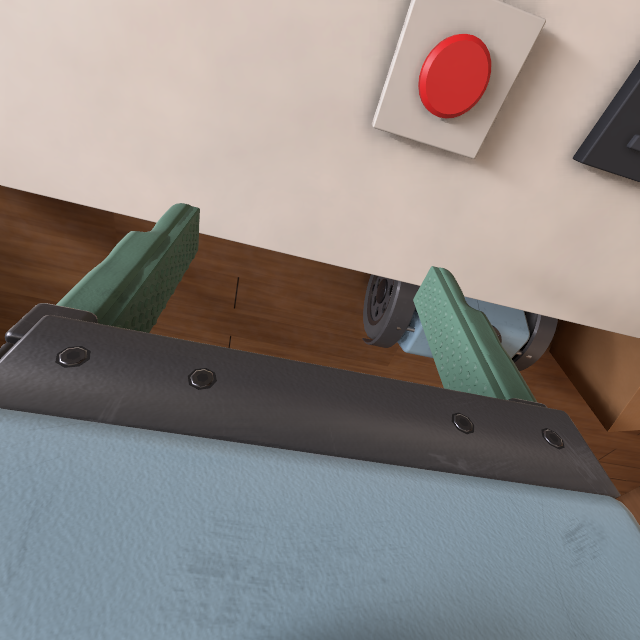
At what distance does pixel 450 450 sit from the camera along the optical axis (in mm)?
61

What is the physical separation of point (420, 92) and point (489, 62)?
58 millimetres

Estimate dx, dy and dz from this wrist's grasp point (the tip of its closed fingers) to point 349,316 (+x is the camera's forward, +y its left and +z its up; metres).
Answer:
(1.297, -0.127, -0.013)

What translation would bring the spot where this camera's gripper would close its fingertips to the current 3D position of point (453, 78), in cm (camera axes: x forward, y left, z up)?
(14.1, -11.6, 18.0)

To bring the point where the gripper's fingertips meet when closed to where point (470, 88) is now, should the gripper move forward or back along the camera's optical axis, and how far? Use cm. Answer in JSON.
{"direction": "forward", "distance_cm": 14.5}

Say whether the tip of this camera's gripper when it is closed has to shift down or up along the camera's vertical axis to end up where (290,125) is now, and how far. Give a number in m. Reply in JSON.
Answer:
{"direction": "up", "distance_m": 0.168}

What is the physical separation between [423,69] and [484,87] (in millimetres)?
56

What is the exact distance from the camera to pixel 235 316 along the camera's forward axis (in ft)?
4.765

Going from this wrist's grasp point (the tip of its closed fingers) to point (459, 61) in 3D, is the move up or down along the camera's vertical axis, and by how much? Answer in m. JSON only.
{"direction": "up", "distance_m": 0.189}

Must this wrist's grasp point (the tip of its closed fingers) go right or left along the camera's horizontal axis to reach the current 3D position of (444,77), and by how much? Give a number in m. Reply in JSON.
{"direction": "right", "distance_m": 0.108}

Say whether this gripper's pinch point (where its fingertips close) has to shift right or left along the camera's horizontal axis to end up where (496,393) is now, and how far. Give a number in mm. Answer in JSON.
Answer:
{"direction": "right", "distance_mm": 52}

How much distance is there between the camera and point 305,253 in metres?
0.431

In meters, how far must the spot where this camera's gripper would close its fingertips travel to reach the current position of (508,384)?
0.089

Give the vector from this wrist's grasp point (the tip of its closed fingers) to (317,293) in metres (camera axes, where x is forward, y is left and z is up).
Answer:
(1.222, 0.009, 0.080)

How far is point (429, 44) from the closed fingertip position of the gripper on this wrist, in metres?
0.262

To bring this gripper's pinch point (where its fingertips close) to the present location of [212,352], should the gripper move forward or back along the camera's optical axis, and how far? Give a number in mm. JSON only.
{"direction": "back", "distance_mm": 86}

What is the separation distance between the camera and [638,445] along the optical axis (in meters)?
2.072

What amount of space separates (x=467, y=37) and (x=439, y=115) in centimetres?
5.6

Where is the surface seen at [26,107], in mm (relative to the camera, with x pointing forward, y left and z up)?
(332, 288, 208)

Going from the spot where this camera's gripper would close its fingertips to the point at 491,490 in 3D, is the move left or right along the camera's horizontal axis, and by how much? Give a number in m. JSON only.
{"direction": "right", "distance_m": 0.030}
